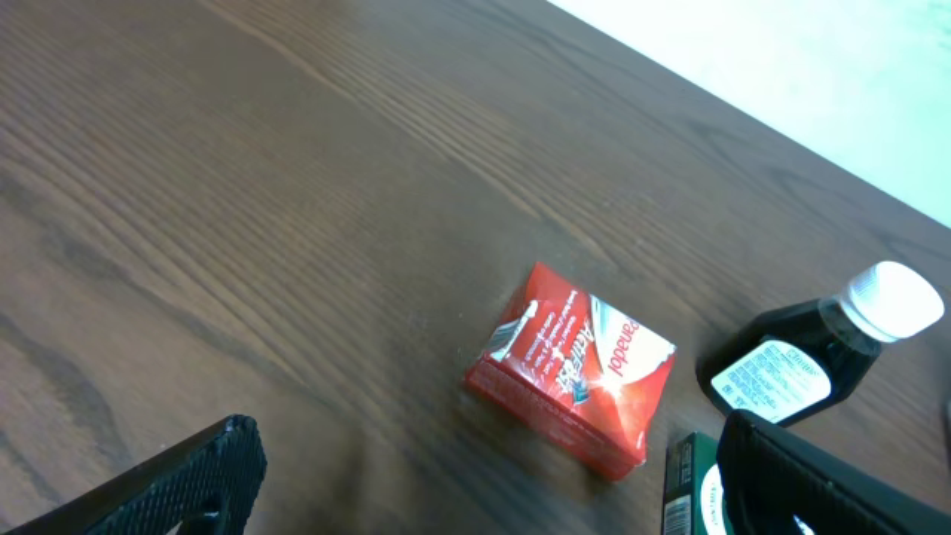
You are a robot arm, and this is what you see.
**If the left half of the photo were blacked out, could you still see the bottle near <788, 369>? Format: JSON**
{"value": "yes"}

**If someone assumed the white cap near <889, 302> was exactly as large as the red box near <572, 366>, would they underestimate or overestimate the size of the white cap near <889, 302>? Format: JSON**
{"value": "overestimate"}

**Claim one: the red box near <572, 366> is longer than the white cap near <889, 302>. Claim two: the red box near <572, 366> is shorter than the white cap near <889, 302>. Which one can be rejected, claim two or claim one? Format: JSON**
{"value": "claim two"}

**With columns numbered from the left edge, is the column shift that would bring the green box near <694, 511> to the centre positive or negative? Format: JSON**
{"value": "negative"}

